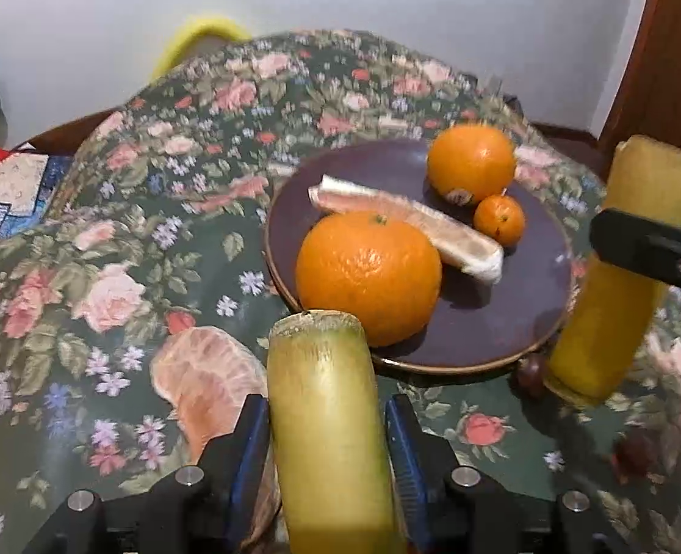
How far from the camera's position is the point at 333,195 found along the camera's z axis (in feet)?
0.675

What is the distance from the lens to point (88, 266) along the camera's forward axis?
19.3 cm

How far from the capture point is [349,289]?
14.5cm

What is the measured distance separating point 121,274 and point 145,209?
7.1 centimetres

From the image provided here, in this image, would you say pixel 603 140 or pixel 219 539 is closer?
pixel 219 539

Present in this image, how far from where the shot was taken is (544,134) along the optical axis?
70.70 inches

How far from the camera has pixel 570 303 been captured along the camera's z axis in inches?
7.49

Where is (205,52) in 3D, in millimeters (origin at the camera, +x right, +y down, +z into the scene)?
(-465, -810, 1102)

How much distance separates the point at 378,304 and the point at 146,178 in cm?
31.2

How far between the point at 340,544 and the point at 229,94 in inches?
20.15

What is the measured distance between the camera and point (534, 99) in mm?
1632

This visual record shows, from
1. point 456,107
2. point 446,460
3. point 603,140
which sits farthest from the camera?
point 603,140

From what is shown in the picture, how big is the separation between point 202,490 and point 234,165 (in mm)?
345

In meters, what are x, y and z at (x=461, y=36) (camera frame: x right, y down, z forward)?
(0.518, -1.036, 1.310)

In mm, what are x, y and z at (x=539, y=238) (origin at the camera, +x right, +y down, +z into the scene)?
(133, -28, 226)

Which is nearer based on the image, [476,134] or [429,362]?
[429,362]

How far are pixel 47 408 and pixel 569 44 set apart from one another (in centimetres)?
220.4

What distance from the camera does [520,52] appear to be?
139.9 cm

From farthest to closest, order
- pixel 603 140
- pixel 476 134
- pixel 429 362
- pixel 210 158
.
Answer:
pixel 603 140, pixel 210 158, pixel 476 134, pixel 429 362

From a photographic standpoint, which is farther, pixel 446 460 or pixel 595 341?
pixel 595 341

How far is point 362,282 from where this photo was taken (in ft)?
0.473

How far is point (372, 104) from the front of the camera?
462 mm

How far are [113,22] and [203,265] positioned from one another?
1327mm
